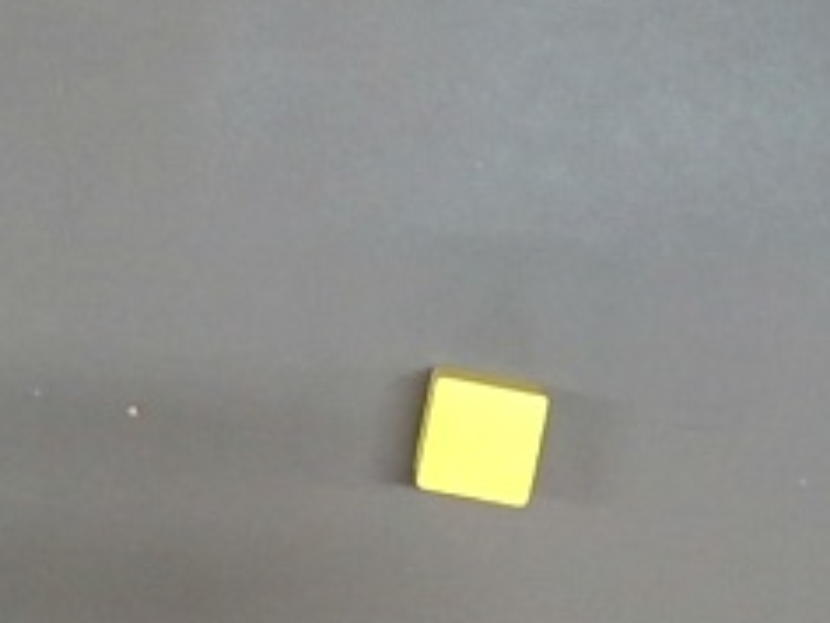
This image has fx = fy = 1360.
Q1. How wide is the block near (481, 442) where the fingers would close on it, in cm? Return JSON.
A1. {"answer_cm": 5.4}

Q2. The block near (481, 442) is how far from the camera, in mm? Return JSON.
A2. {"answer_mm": 581}

